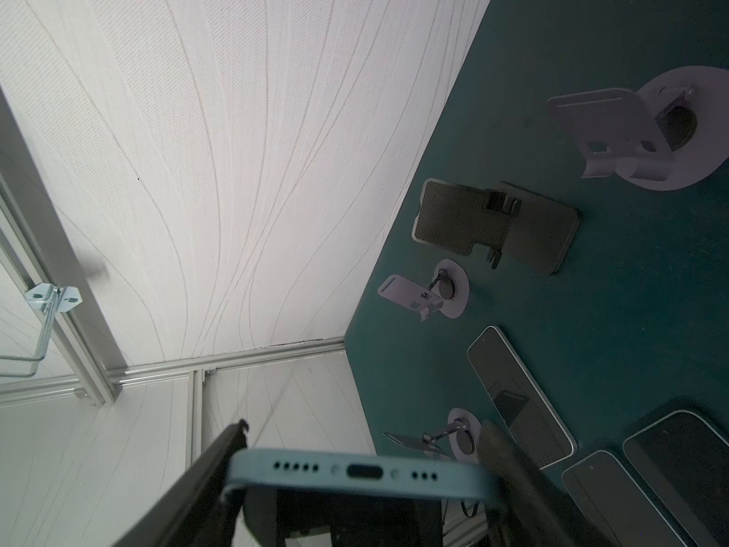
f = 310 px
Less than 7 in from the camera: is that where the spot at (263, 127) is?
no
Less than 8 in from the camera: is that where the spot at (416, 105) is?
no
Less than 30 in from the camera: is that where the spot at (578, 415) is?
yes
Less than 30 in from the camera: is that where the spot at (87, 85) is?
yes
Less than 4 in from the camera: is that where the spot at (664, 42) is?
no
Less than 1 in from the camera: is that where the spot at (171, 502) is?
no
